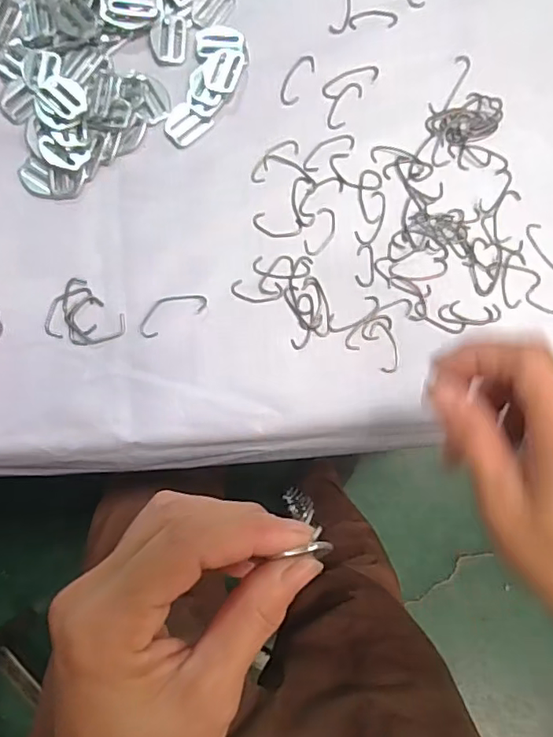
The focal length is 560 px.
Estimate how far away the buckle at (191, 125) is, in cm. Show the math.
Edge pixels: (197, 114), (173, 145)
True size ≈ 2.6 cm
Apparent size = √((197 − 173)² + (145 − 114)²) = 39 px
Distance = focal length × true size / apparent size = 560 × 2.6 / 39 = 37.3 cm
